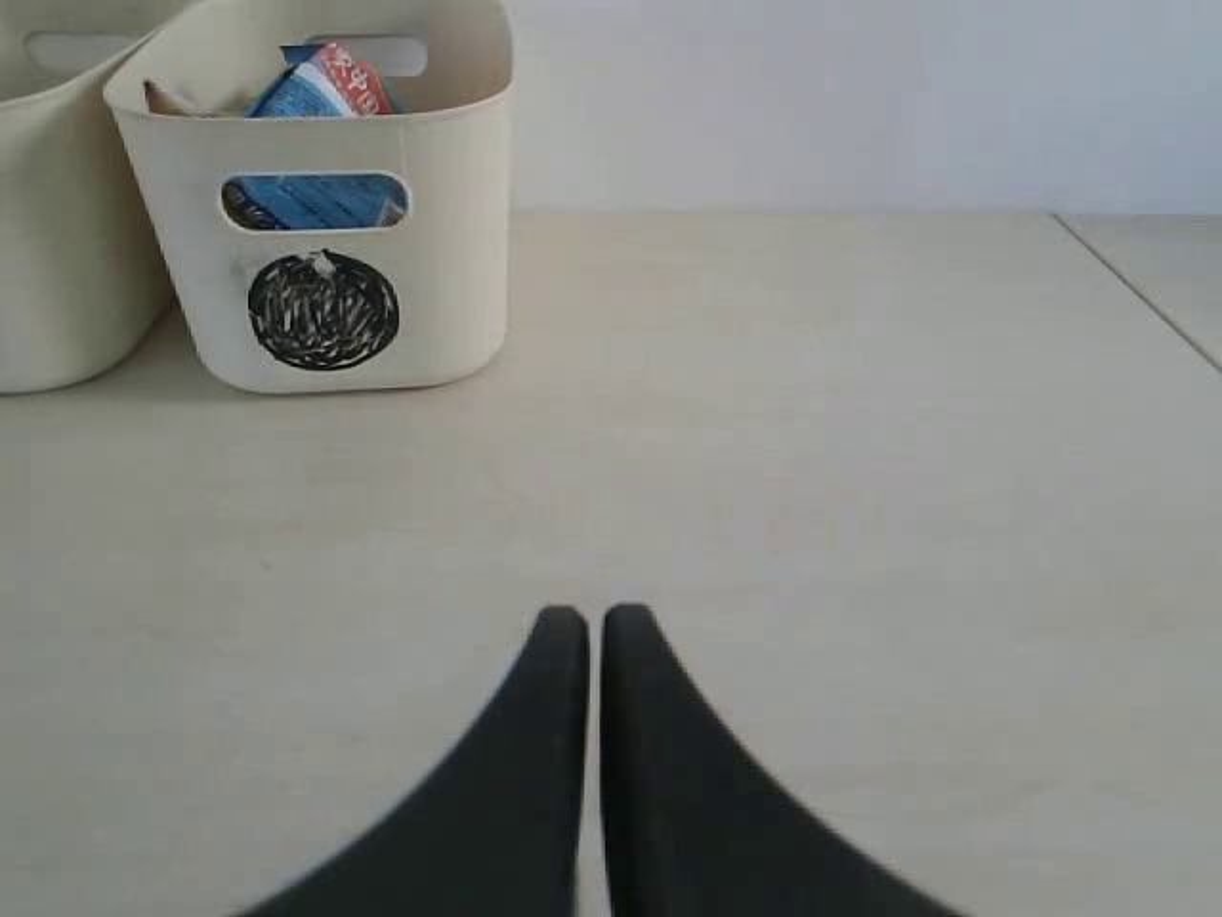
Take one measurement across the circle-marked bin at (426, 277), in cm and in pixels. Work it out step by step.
True span ≈ 15.8 cm
Edge pixels: (146, 196), (508, 196)
Span in the image = 508 − 146 = 362 px
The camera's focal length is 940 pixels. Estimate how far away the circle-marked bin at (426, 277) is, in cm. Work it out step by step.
Distance from the camera = focal length × true span ÷ span in the image = 940 × 15.8 ÷ 362 = 41.0 cm
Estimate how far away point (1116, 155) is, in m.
0.643
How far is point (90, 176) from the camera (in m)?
0.438
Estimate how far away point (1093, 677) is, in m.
0.336
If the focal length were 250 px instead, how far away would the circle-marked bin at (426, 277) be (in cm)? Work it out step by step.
Distance from the camera = focal length × true span ÷ span in the image = 250 × 15.8 ÷ 362 = 10.9 cm
